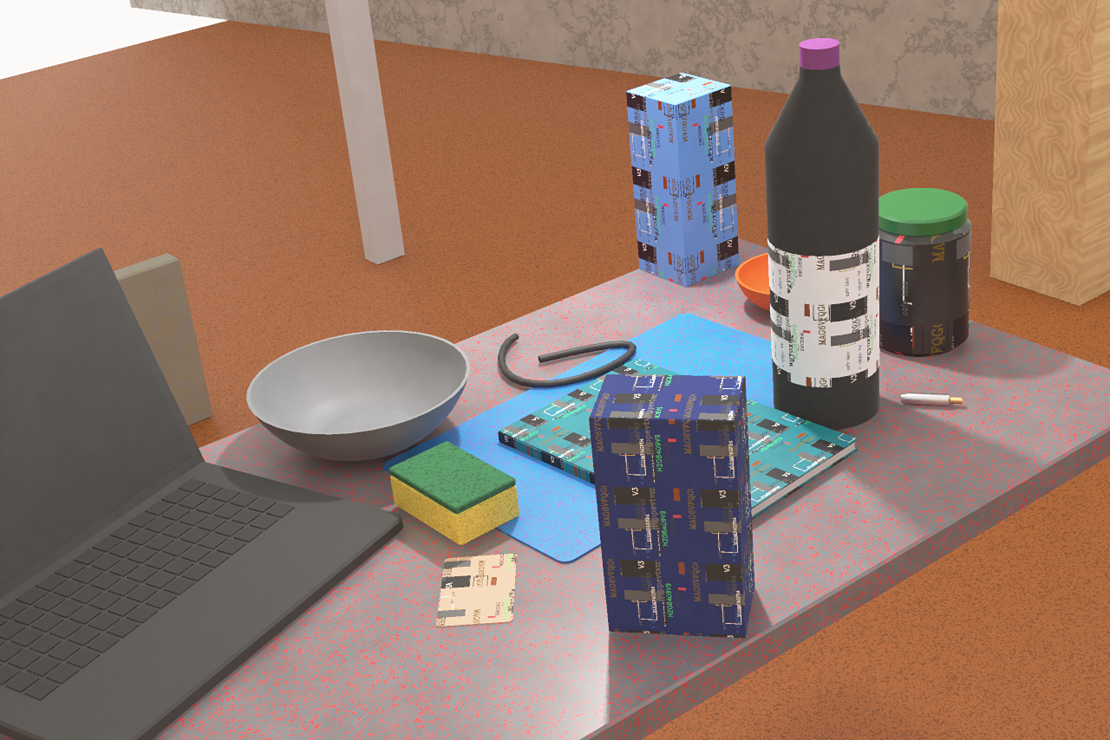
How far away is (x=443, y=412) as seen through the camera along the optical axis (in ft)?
4.344

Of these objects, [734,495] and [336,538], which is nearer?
[734,495]

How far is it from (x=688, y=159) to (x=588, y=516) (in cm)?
45.6

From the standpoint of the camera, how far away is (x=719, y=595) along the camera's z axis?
1.076 m

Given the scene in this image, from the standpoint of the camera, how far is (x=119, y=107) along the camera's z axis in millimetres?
5091

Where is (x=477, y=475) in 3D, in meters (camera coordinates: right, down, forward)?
(-0.060, 0.081, 1.244)

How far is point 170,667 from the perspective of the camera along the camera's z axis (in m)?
1.100

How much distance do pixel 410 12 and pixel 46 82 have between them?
4.095 ft

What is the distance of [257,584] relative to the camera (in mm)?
1181

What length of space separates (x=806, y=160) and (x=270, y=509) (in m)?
0.497

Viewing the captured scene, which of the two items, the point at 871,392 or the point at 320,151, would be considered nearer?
the point at 871,392

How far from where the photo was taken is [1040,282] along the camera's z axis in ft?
10.685

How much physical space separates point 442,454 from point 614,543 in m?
0.245

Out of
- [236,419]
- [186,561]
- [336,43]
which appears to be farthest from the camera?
[336,43]

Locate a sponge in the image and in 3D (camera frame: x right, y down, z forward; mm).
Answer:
[454,492], at (-76, 93, 1224)

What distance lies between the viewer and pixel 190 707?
3.537ft

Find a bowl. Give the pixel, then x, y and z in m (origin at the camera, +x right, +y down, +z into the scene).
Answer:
(360, 392), at (-0.173, 0.020, 1.439)

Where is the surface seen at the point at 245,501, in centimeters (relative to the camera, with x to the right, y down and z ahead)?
(-24.6, 10.5, 128.8)

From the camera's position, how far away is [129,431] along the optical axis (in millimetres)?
1303
